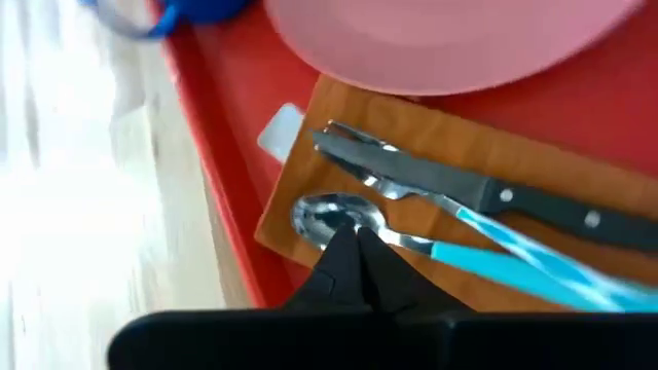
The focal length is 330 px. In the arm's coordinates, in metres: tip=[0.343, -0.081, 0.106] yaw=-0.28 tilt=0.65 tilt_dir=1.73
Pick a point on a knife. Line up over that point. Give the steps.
Knife: at (483, 190)
Where the gripper would land: (399, 256)
Offset right in the picture ≈ 0.047 m
Offset up in the picture ≈ 0.030 m
Picture right, in the arm's axes = (cos(yaw), sin(yaw)) = (cos(-0.28), sin(-0.28)) = (0.961, -0.276)
Picture up, in the arm's axes = (-sin(yaw), cos(yaw)) = (0.276, 0.961)
Move = offset right × picture right + offset up × picture up = 0.047 × (0.961, -0.276) + 0.030 × (0.276, 0.961) = (0.053, 0.016) m
Goal = tip + move = (0.343, -0.081) + (0.053, 0.016) = (0.396, -0.065) m
Length of the move = √(0.053² + 0.016²) = 0.055 m
Lined up before moving (within 0.02 m)? 0.055 ≥ 0.02, so no
